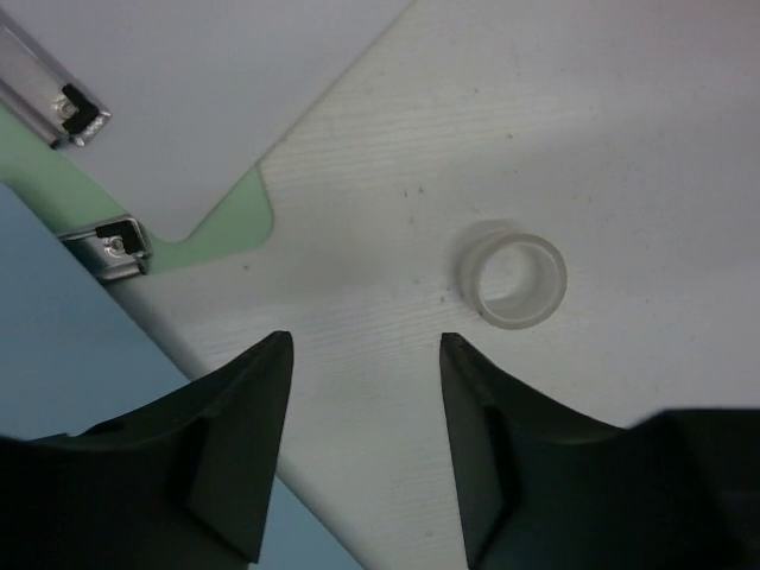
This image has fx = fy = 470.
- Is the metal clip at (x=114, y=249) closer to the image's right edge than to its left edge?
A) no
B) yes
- A) no
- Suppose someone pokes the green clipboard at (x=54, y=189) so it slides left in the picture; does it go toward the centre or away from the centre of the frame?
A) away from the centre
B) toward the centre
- A) away from the centre
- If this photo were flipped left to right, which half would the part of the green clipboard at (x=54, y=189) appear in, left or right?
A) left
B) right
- B) right
